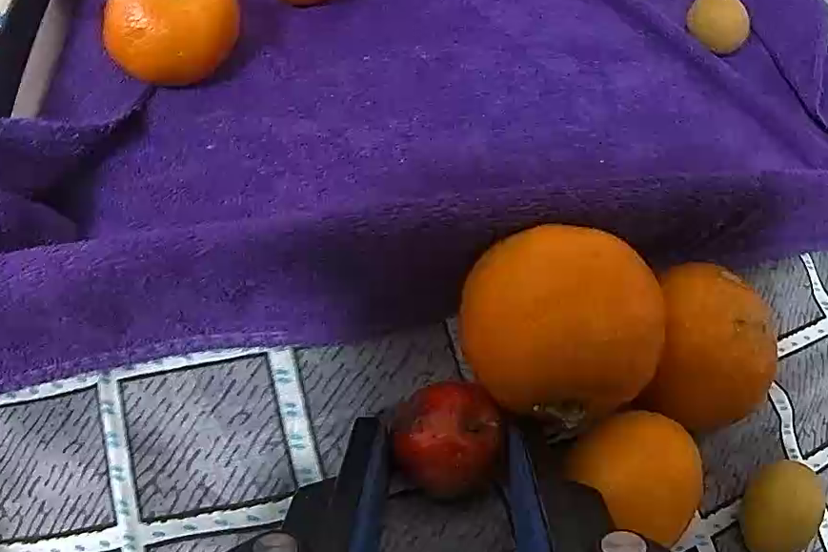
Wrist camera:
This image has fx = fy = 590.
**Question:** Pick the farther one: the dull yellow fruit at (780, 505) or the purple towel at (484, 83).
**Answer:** My answer is the purple towel.

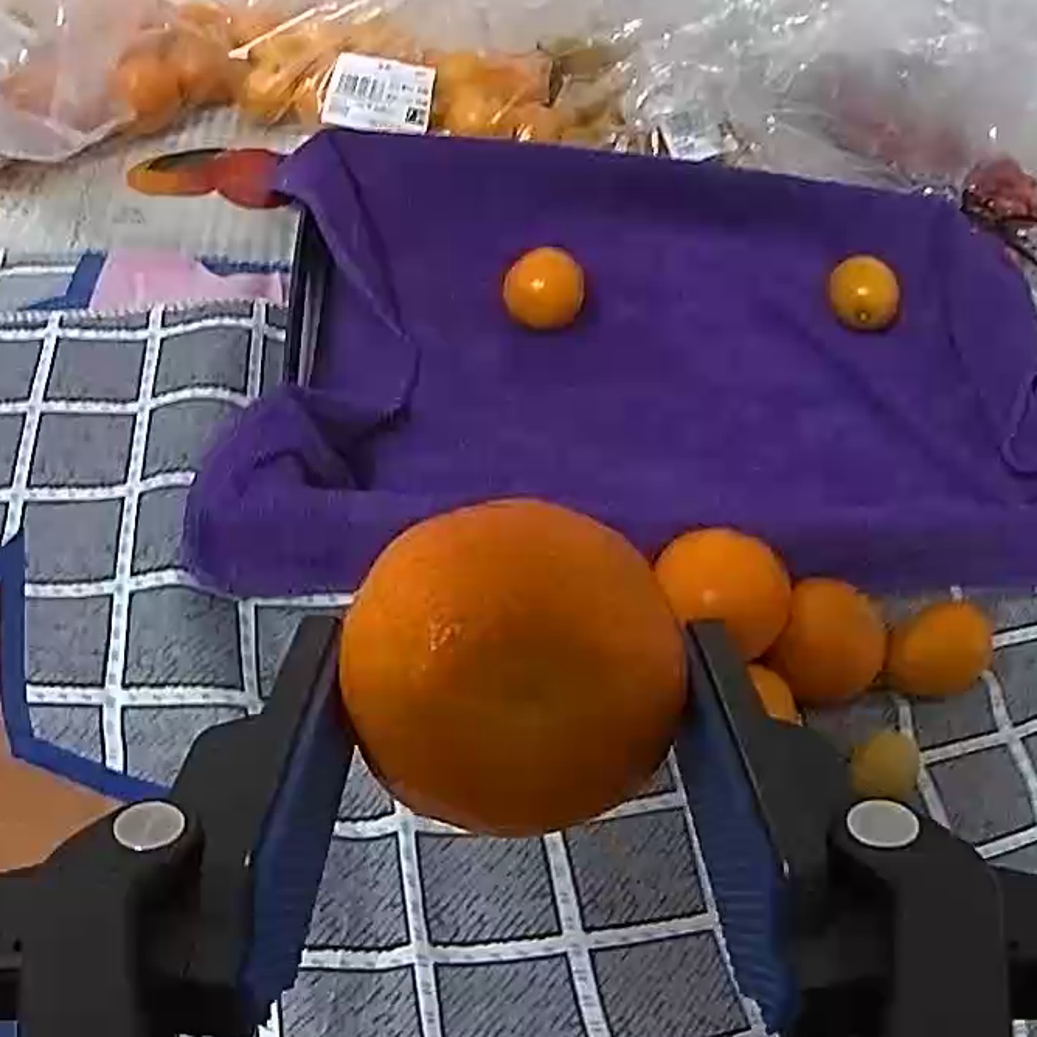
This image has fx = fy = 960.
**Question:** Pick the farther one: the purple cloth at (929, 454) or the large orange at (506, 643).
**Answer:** My answer is the purple cloth.

